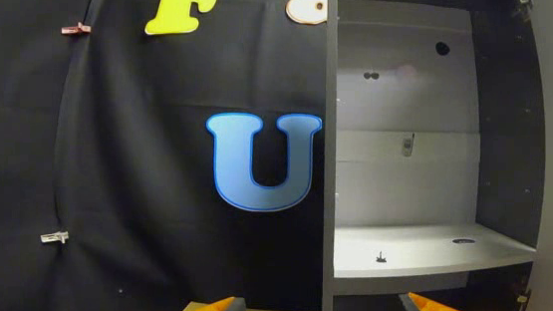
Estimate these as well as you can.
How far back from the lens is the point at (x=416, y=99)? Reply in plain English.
The scene depth at the point at (x=416, y=99) is 67.0 centimeters.
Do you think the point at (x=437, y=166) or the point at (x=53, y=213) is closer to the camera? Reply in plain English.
Of the point at (x=437, y=166) and the point at (x=53, y=213), the shallower in depth is the point at (x=437, y=166).
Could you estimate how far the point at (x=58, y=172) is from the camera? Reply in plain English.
In this image, the depth of the point at (x=58, y=172) is roughly 80.6 centimeters.
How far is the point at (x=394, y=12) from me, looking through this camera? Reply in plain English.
The range from the camera to the point at (x=394, y=12) is 67.8 centimeters.
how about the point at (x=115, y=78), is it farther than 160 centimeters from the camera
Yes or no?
no
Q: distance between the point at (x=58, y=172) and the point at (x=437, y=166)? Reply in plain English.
Going straight from the point at (x=58, y=172) to the point at (x=437, y=166) covers 104.5 centimeters.
